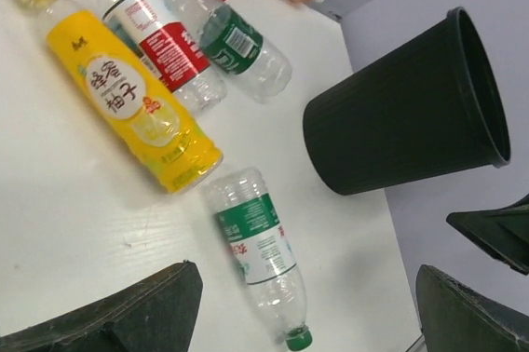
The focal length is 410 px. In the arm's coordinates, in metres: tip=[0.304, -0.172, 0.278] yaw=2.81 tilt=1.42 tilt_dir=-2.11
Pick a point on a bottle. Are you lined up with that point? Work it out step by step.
Bottle: at (238, 197)
Spot straight below the gripper: (26, 338)
Offset right in the image: about 0.147 m
Offset up in the image: about 0.168 m
Image right, in the arm's axes = (cos(yaw), sin(yaw)) = (cos(2.81), sin(2.81)) = (-0.946, 0.326)
Image up, in the arm's axes = (-sin(yaw), cos(yaw)) = (-0.326, -0.946)
Move = offset right * image right + offset up * image up = 0.147 * (-0.946, 0.326) + 0.168 * (-0.326, -0.946) = (-0.194, -0.111) m
Target = tip + move = (0.304, -0.172) + (-0.194, -0.111) = (0.110, -0.283) m
Distance to move = sqrt((-0.194)^2 + (-0.111)^2) = 0.224 m
Lined up (within 0.02 m)? 0.224 >= 0.02, so no
